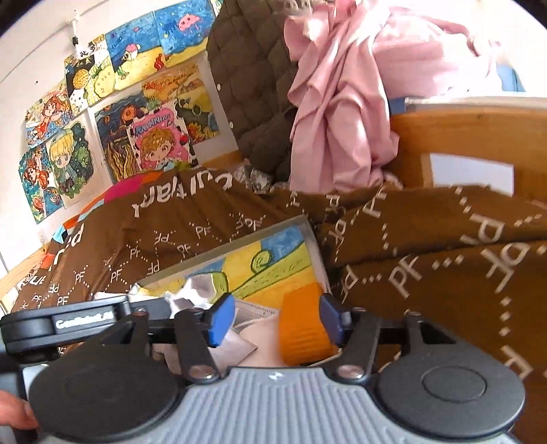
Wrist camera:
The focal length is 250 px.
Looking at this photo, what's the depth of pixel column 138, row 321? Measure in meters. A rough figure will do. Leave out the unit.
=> 0.08
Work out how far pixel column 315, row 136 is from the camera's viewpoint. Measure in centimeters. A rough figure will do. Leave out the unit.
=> 35
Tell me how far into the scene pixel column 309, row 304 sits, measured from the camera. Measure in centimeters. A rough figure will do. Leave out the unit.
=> 21
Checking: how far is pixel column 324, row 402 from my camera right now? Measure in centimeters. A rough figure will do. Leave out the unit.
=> 5
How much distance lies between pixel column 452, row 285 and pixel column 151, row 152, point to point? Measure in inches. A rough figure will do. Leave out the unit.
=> 43
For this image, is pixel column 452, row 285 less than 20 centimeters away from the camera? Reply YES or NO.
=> YES
